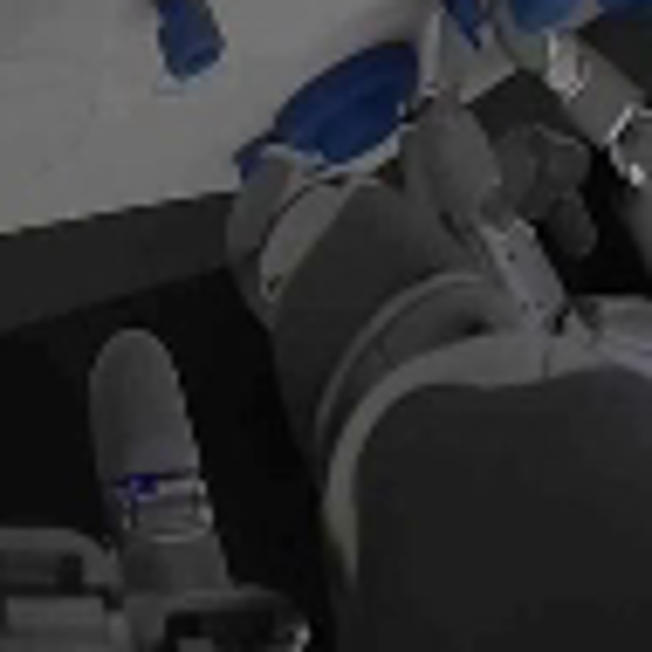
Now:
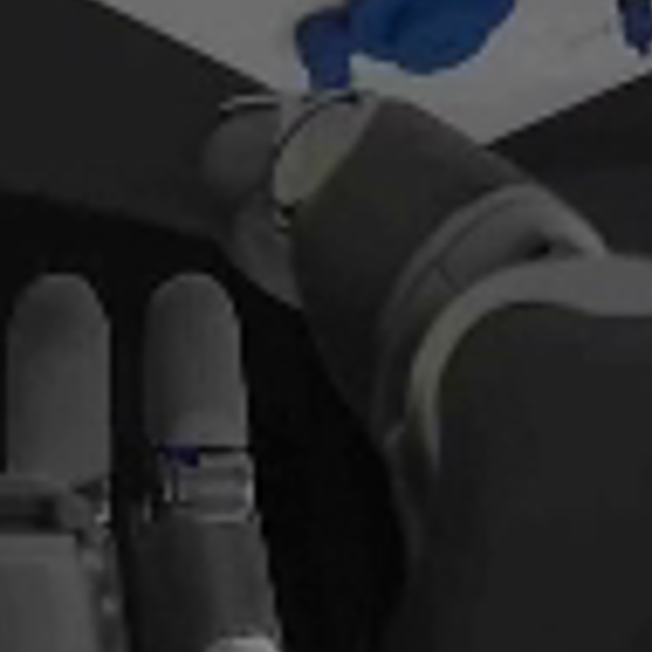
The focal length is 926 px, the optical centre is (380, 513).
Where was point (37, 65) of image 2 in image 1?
[24, 259]
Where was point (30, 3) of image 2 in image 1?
[10, 236]
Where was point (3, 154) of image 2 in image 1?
[8, 313]
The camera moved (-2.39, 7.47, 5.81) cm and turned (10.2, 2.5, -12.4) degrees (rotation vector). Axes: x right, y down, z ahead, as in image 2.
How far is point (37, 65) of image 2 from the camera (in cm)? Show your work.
Same point in image 1: (24, 259)
Lens distortion: too large to triangulate
Depth ≈ 29.2 cm
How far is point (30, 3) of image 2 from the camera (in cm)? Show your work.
Same point in image 1: (10, 236)
Lens distortion: too large to triangulate
Depth ≈ 25.9 cm
